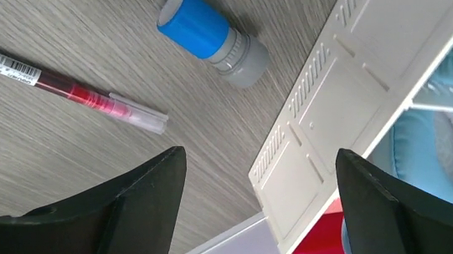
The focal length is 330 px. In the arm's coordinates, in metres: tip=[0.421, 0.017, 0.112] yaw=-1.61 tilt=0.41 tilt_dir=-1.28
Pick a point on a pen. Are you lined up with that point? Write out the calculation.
Pen: pixel (123, 109)
Going straight down, the gripper lands at: (217, 69)
Offset right in the image: about -0.061 m
Offset up in the image: about -0.030 m
Image right, in the arm's axes = (cos(yaw), sin(yaw)) = (cos(-1.61), sin(-1.61)) = (-0.039, -0.999)
Image up, in the arm's axes = (-sin(yaw), cos(yaw)) = (0.999, -0.039)
Move = offset right * image right + offset up * image up = -0.061 * (-0.039, -0.999) + (-0.030) * (0.999, -0.039) = (-0.028, 0.062) m
Goal = tip + move = (0.421, 0.017) + (-0.028, 0.062) = (0.393, 0.079) m
Distance to move = sqrt((-0.028)^2 + 0.062^2) = 0.068 m
Lined up (within 0.02 m)? 0.068 >= 0.02, so no
